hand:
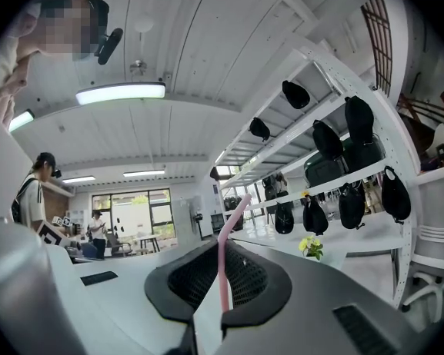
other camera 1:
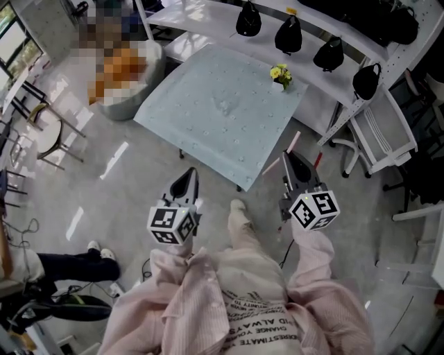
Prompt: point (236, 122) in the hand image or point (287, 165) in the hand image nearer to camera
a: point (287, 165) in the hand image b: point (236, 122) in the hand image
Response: a: point (287, 165) in the hand image

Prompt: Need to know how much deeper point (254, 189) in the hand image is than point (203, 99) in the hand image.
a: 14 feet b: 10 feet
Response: a: 14 feet

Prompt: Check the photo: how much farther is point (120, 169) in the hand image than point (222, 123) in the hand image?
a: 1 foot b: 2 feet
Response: b: 2 feet

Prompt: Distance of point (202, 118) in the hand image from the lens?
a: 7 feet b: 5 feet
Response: a: 7 feet

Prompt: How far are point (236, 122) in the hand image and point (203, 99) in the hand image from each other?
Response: 3 feet

